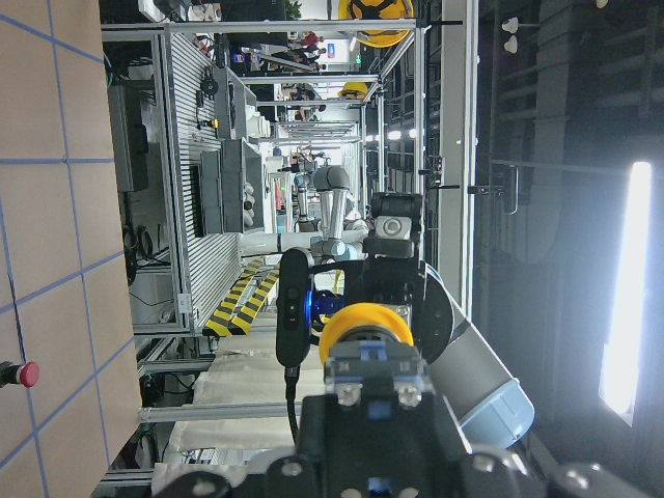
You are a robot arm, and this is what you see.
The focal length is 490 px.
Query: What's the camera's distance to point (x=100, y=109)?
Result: 1.112 meters.
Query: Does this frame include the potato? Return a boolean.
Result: False
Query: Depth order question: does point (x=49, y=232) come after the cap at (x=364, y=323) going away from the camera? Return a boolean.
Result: True
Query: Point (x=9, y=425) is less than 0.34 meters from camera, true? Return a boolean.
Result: False
